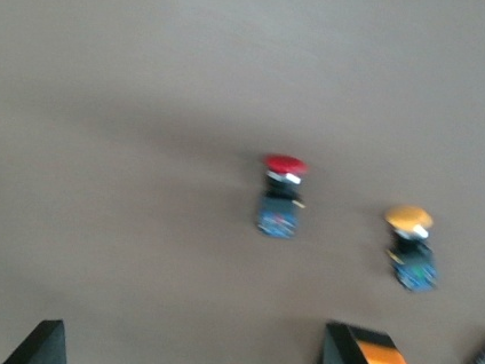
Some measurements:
The red-capped button near (285,165) lies to the gripper's right.
The gripper's remaining advance to be level with the red-capped button near (285,165) is 10.7 inches.
On the wrist cam picture, the red-capped button near (285,165) is away from where the fingers aim, vertically, by 1.4 inches up.
